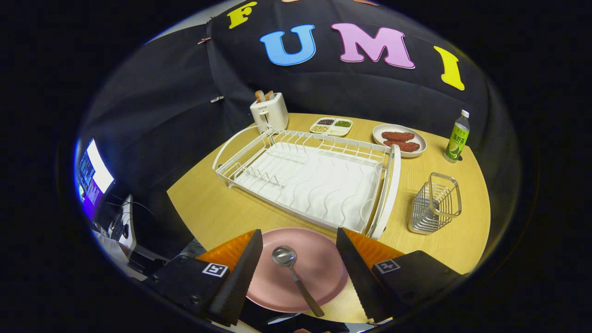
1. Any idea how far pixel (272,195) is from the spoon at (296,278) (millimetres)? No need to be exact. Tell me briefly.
Around 215 mm, point to point.
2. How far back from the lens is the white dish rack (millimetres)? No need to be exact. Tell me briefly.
Somewhere near 358 mm.
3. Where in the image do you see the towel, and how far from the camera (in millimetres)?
I can't see the towel here.
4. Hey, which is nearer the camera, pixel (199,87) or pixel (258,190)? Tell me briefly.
Going with pixel (258,190).
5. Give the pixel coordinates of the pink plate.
(319,268)
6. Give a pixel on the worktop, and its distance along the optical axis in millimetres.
(222,212), 337 mm
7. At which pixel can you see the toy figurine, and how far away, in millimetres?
I can't answer that: there isn't a toy figurine in the photo.
